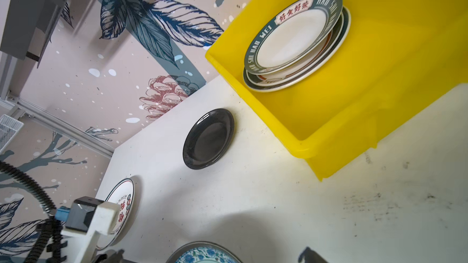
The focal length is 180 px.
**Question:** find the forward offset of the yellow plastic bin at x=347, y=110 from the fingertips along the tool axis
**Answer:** 0.092m

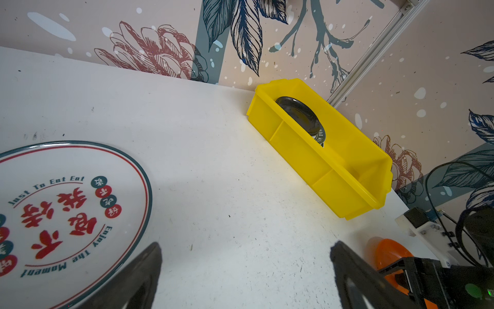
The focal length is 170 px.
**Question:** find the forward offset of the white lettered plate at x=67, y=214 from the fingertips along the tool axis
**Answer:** 0.102m

